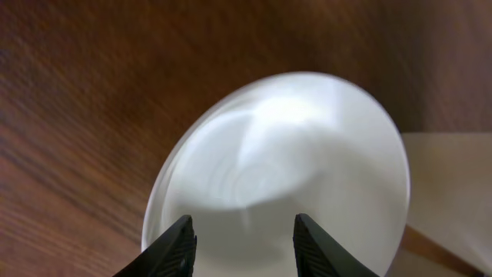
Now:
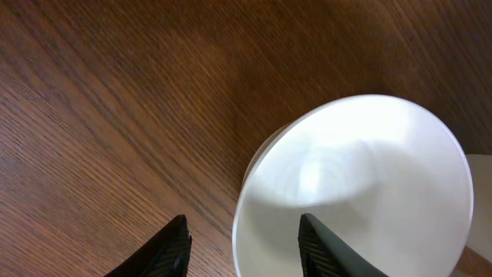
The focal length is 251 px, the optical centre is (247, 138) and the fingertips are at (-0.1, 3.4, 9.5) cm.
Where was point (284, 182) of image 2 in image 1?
[219, 183]
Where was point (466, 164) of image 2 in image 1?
[400, 142]
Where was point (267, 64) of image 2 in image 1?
[184, 47]
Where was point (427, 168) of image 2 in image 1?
[364, 150]
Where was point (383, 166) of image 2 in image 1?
[323, 153]
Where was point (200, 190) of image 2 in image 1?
[116, 204]
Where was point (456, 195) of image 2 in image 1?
[393, 176]
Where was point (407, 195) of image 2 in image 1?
[348, 181]
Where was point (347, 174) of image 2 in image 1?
[287, 165]
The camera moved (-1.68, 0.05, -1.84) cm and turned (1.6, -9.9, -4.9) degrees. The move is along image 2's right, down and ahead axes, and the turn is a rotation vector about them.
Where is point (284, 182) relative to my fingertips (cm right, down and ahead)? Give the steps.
In image 1: (219, 183)
Lens distortion: small
Corrected for the turn = (219, 183) rotated by (-1.6, 9.9, 4.9) degrees = (258, 189)
Parallax in x = 258 - 284 = -26 px
Pixels from centre = 258 - 247 = 11 px
Depth = (focal length * move right - pixels from centre * move ahead) / parallax = (251 * (-1.68) - 11 * (-1.84)) / (-26) = (-421.68 - (-20.24)) / (-26) = -401.44 / (-26) = 15.4 cm
Right of the camera = (x - centre x) * depth / focal length = (284 - 247) * 15.4 / 251 = 2.3 cm
Down from the camera = (y - centre y) * depth / focal length = (182 - 138) * 15.4 / 251 = 2.7 cm
Offset = (right, down, depth) - fingertips = (2.3, 2.7, 15.4) - (-0.1, 3.4, 9.5) = (2.4, -0.7, 5.9) cm
Between the fingers? no
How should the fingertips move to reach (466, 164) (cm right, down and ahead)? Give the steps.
In image 1: (400, 142)
Lens distortion: small
Corrected for the turn = (400, 142) rotated by (-1.6, 9.9, 4.9) degrees = (466, 167)
Parallax in y = 167 - 164 = 3 px, too small to triangulate
Estimated depth ≈ 12.0 cm
Right of the camera ≈ 10.7 cm
Down from the camera ≈ 1.2 cm
Offset = (right, down, depth) - fingertips = (10.7, 1.2, 12.0) - (-0.1, 3.4, 9.5) = (10.8, -2.2, 2.5) cm
Between the fingers? no
